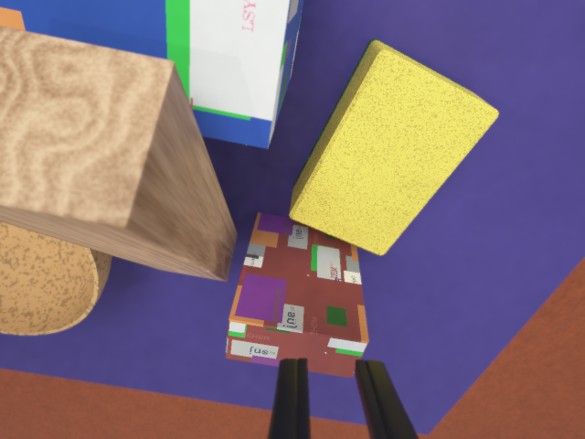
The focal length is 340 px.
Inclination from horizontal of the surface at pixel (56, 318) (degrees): 83
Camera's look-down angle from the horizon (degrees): 55
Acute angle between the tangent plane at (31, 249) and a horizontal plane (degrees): 36
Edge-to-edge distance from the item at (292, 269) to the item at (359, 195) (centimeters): 1.1
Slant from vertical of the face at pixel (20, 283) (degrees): 33
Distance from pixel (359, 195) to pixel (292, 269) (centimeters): 6.0
